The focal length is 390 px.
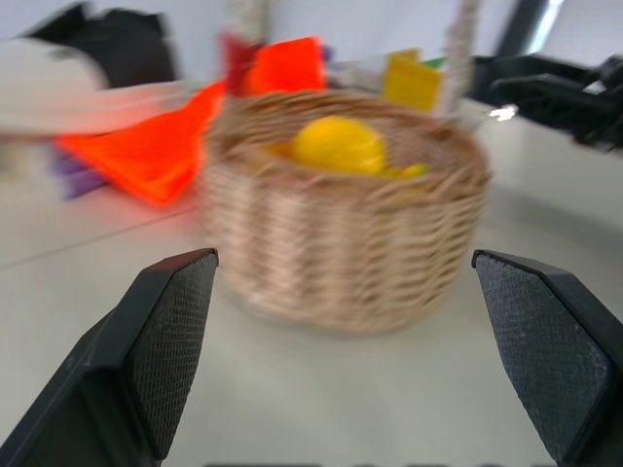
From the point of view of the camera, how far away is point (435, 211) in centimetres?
21.4

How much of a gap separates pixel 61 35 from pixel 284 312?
32.2 cm

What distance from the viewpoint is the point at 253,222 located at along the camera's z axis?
22.1cm

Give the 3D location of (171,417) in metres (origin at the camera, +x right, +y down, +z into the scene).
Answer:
(-0.027, 0.035, 0.072)

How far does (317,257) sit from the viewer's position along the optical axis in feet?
0.702

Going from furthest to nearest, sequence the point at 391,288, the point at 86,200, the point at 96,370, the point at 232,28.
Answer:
the point at 86,200, the point at 391,288, the point at 232,28, the point at 96,370

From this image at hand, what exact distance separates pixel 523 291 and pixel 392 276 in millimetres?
148

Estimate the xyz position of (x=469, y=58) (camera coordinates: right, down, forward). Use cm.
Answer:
(11.7, -13.1, 28.2)

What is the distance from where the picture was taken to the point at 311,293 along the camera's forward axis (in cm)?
22.6

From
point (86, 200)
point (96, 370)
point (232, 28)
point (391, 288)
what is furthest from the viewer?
point (86, 200)

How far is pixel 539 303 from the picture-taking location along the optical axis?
0.247 feet

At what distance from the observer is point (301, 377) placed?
214mm

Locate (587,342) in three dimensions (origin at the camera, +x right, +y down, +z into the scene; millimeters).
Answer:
(45, 18, 62)

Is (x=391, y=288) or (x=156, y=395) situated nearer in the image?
(x=156, y=395)

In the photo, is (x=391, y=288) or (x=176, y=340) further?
(x=391, y=288)

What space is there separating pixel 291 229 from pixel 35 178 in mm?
261

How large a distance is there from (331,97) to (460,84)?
0.110 meters

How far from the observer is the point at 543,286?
0.074 meters

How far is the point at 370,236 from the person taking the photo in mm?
208

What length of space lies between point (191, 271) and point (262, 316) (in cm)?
17.1

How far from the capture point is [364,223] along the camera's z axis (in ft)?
0.667

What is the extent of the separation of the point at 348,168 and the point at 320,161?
2.0 centimetres

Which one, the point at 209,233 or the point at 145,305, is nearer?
the point at 145,305
